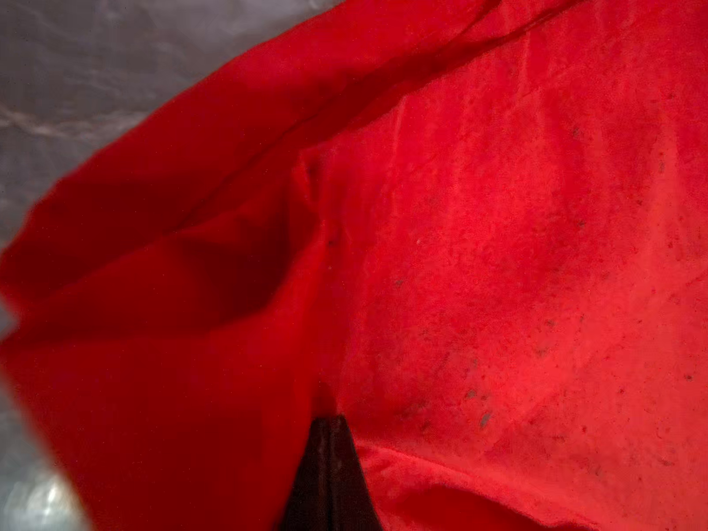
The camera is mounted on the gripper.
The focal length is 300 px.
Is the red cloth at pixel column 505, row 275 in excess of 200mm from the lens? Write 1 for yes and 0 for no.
0
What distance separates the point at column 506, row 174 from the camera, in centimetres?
Around 11.2cm.
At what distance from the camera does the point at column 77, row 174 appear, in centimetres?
The depth is 7.0cm.
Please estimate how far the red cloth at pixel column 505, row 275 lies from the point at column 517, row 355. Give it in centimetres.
Just about 2.8cm.
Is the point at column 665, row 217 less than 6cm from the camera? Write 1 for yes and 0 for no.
0
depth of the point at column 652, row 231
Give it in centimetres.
13.2cm.
